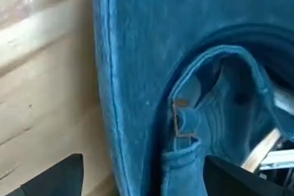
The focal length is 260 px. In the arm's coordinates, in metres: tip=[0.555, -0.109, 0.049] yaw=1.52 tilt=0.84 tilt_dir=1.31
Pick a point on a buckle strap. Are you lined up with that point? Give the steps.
Buckle strap: pixel (181, 122)
Going straight down, the gripper lands at: (136, 162)
Offset right in the image ≈ 0.028 m
Offset up in the image ≈ 0.009 m
Image right, in the arm's axes = (cos(yaw), sin(yaw)) = (cos(1.52), sin(1.52)) = (0.051, 0.999)
Image up, in the arm's axes = (-sin(yaw), cos(yaw)) = (-0.999, 0.051)
Move = offset right × image right + offset up × image up = 0.028 × (0.051, 0.999) + 0.009 × (-0.999, 0.051) = (-0.008, 0.028) m
Goal = tip + move = (0.555, -0.109) + (-0.008, 0.028) = (0.547, -0.081) m
Distance to move = √((-0.008)² + 0.028²) = 0.029 m
Lined up (within 0.02 m)? 0.029 ≥ 0.02, so no
